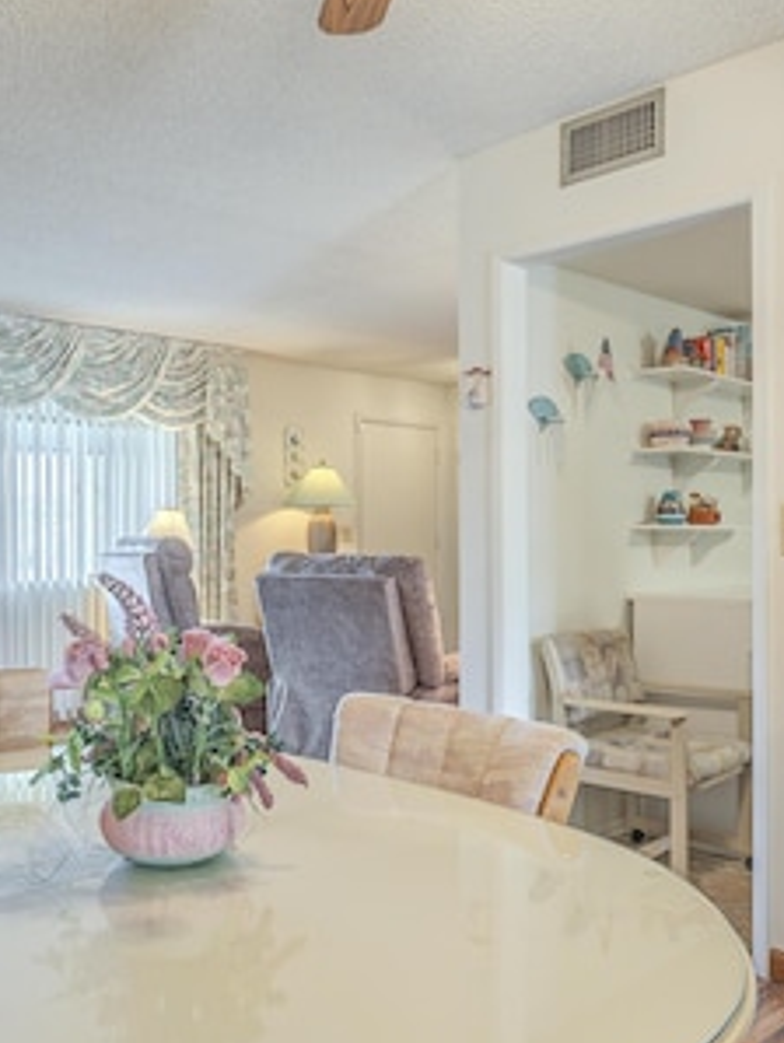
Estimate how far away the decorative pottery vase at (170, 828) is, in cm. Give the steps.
Opposite edges: (98, 828), (243, 811)
Actual span ≈ 18.3 cm
Span in pixels = √((243 − 98)² + (828 − 811)²) = 146 px
Focal length ≈ 980 px
Distance from the camera = focal length × actual span / span in pixels = 980 × 18.3 / 146 = 122.8 cm
